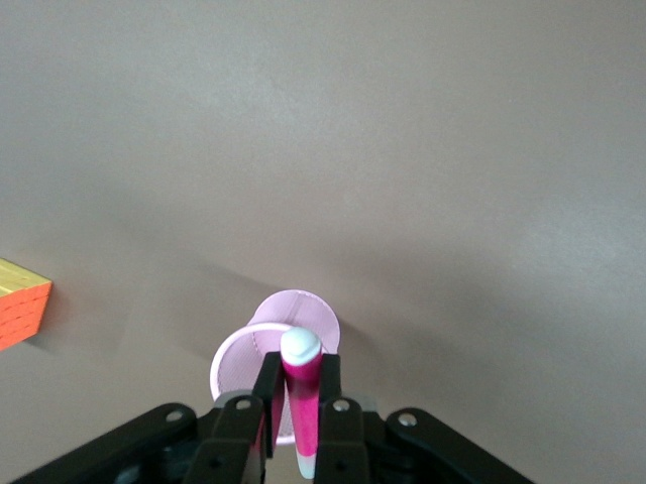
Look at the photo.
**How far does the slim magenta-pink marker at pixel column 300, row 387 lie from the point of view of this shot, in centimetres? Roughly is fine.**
15 cm

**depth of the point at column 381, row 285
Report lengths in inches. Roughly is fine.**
14 in

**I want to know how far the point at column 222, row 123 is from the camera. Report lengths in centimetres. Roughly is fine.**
34 cm

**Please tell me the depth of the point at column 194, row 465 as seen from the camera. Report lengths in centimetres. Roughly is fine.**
9 cm

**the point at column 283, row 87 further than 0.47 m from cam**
no

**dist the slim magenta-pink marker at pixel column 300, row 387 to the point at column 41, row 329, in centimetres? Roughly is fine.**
36 cm

